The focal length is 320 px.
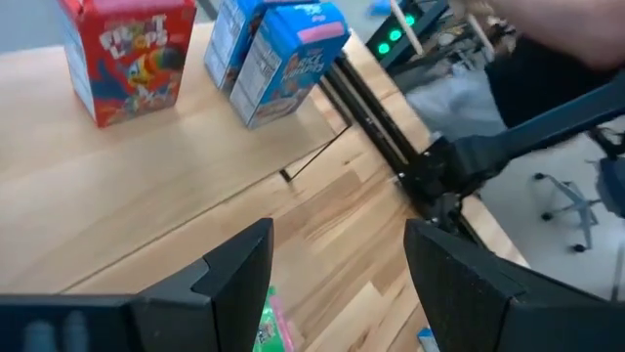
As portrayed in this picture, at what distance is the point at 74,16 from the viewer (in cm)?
17.8

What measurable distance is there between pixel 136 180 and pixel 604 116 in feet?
1.842

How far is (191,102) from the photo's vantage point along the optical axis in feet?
1.052

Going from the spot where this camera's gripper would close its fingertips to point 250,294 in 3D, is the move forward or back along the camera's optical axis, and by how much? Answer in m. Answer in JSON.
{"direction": "back", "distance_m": 0.030}

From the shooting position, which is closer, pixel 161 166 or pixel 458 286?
pixel 458 286

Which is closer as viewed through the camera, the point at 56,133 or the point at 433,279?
the point at 433,279

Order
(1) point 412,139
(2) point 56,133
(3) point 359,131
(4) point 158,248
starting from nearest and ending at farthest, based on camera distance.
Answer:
(2) point 56,133 < (4) point 158,248 < (3) point 359,131 < (1) point 412,139

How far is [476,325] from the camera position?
6.8cm

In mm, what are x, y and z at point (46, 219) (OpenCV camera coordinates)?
(-195, 30, 227)

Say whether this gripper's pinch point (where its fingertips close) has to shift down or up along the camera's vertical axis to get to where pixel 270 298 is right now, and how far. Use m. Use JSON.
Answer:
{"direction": "down", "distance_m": 0.097}

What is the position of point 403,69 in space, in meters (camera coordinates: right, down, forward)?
(0.573, -0.697, 2.022)

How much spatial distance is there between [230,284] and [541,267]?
9.086 ft

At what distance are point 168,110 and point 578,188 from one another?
3640 millimetres

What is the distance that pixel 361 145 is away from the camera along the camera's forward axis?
631 millimetres

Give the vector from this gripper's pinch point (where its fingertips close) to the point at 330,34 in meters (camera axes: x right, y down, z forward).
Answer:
(0.004, -0.142, 0.161)

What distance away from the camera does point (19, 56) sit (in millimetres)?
260

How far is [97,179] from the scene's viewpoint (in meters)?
0.253

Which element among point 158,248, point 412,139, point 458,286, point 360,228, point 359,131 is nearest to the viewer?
point 458,286

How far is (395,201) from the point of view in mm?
612

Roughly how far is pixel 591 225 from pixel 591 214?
0.365 ft

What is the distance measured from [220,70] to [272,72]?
81mm

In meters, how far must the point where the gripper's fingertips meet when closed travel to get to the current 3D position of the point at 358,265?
0.428

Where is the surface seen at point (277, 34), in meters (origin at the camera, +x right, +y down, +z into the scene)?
(-0.029, -0.114, 0.251)

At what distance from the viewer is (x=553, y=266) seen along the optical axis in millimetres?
2291

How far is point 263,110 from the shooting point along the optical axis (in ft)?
1.046

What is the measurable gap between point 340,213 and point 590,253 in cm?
313.7

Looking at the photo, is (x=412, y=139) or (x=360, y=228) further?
(x=412, y=139)
